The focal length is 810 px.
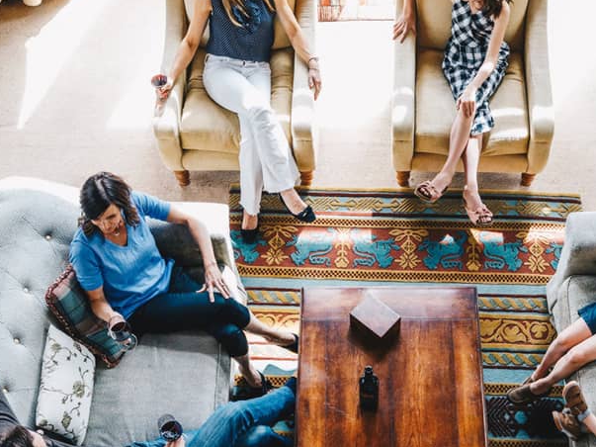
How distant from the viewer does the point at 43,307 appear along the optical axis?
312cm

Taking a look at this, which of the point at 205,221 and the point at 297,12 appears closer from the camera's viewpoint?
the point at 205,221

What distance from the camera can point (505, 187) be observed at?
4.09m

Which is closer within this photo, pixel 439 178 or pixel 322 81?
pixel 439 178

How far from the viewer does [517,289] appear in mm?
3715

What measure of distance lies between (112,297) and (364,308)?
0.94m

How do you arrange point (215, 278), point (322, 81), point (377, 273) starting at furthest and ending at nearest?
point (322, 81) → point (377, 273) → point (215, 278)

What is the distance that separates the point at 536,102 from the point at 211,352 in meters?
1.89

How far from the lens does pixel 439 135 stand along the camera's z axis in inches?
150

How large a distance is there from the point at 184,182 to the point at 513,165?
1631 mm

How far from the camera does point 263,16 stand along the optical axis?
4.01 metres

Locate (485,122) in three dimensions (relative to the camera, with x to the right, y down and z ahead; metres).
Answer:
(0.89, -0.48, 3.78)

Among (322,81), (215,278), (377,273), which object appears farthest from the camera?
(322,81)

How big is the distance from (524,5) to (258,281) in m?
1.89

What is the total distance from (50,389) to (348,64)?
8.59 feet

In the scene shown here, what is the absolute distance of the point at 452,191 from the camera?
4.10m

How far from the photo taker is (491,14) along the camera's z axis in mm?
3793

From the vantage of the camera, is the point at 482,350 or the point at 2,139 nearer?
the point at 482,350

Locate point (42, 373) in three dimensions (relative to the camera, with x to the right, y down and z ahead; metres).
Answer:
(-0.88, 0.53, 2.99)

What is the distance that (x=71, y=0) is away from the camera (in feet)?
17.6

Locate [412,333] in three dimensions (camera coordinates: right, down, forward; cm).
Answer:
(44, 42, 306)

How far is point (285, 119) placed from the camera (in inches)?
156

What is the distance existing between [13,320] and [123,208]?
21.4 inches
